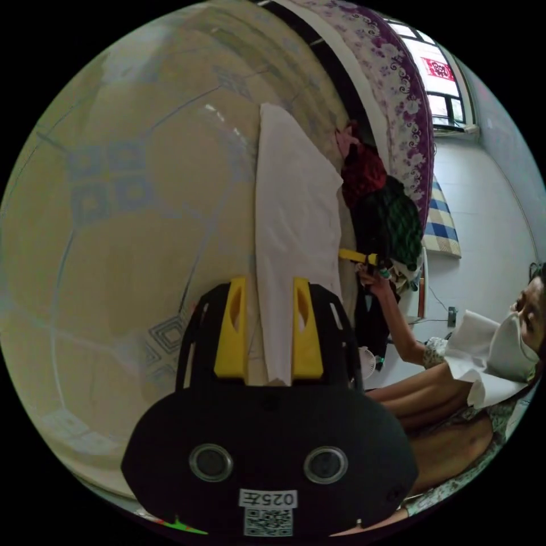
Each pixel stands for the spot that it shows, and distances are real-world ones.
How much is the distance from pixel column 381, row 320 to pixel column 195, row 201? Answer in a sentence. Pixel column 381, row 320 and pixel column 195, row 201 are 1.118 m apart.
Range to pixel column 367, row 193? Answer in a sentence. From the lens, pixel column 367, row 193 is about 0.639 m away.
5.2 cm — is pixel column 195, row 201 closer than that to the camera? No
